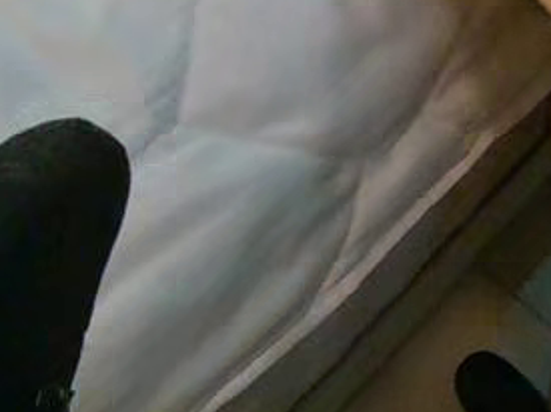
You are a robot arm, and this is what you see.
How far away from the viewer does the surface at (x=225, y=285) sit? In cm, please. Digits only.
27.7
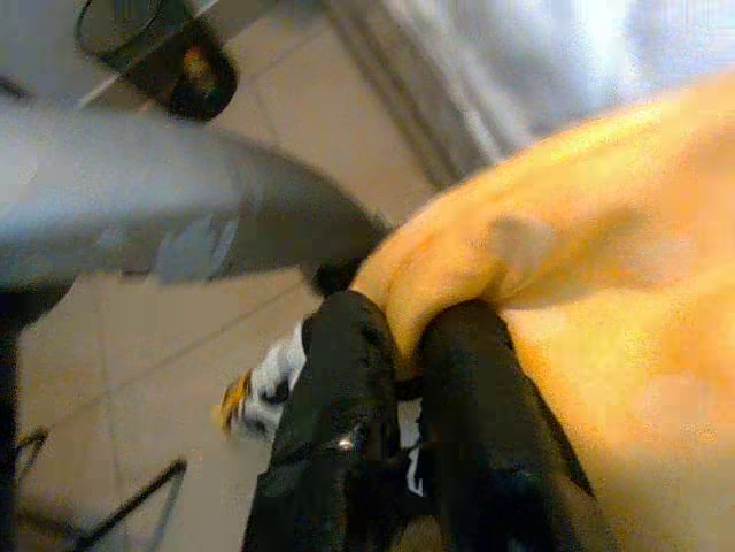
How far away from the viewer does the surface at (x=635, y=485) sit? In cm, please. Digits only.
7.5
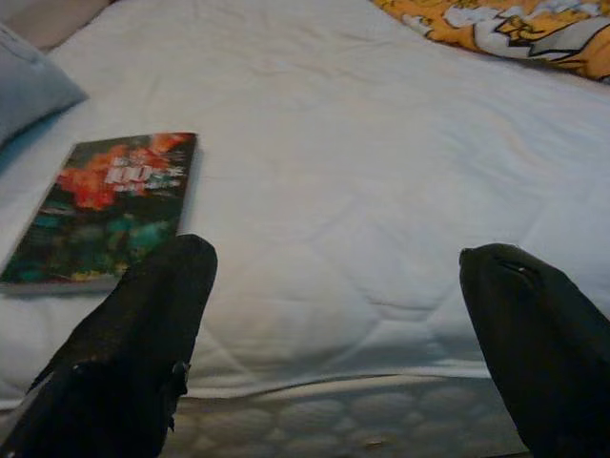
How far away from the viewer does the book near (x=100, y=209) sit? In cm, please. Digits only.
36.6
